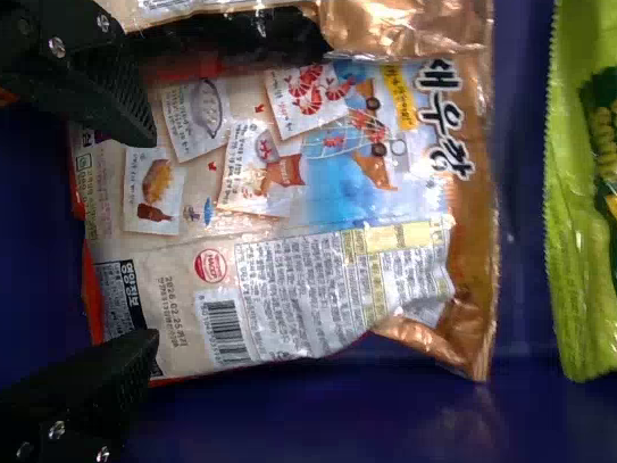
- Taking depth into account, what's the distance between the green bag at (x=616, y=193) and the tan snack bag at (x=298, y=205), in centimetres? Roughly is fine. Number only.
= 12
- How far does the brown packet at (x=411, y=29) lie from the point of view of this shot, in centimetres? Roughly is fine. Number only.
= 16
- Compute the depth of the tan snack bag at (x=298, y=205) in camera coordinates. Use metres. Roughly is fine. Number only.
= 0.19
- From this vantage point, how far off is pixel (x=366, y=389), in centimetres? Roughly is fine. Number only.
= 20
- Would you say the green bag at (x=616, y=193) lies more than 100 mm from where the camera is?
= Yes
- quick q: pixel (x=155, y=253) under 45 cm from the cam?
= Yes
